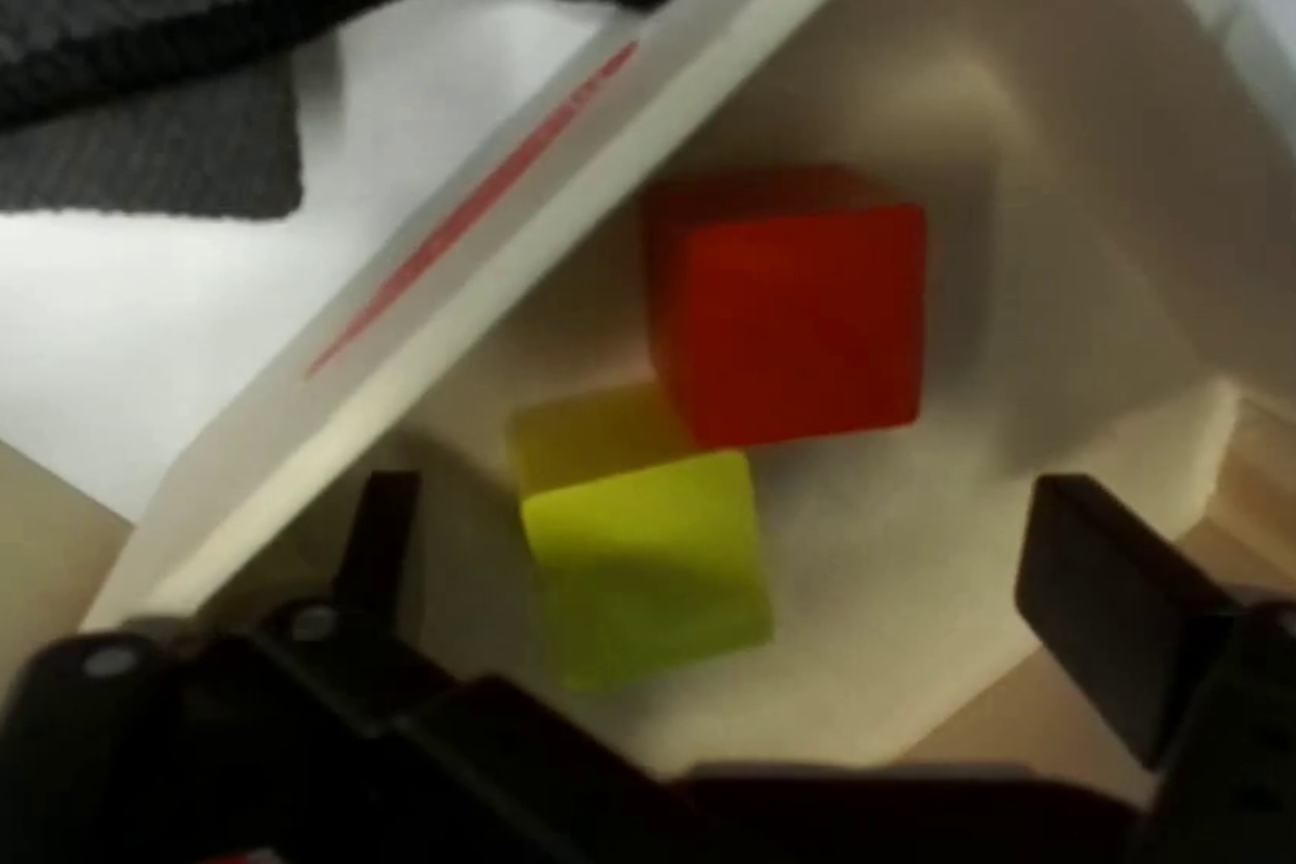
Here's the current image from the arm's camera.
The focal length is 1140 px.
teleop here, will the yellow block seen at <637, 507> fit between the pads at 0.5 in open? nope
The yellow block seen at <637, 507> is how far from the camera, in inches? about 5.8 in
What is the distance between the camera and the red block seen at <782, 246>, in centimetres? about 12.9 cm
